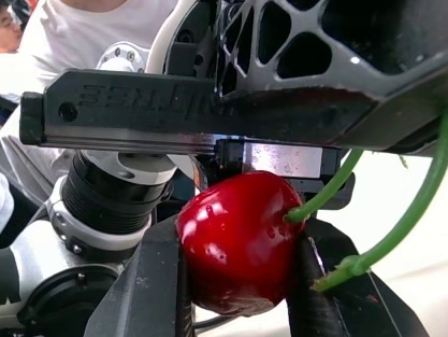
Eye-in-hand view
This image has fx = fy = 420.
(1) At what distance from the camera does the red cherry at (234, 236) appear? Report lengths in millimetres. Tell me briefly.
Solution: In camera coordinates, the red cherry at (234, 236) has a depth of 75mm.
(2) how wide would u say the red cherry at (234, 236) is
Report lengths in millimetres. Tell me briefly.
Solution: The red cherry at (234, 236) is roughly 22mm across.
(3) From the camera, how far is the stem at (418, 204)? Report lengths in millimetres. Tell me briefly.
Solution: From the lens, the stem at (418, 204) is about 61mm away.
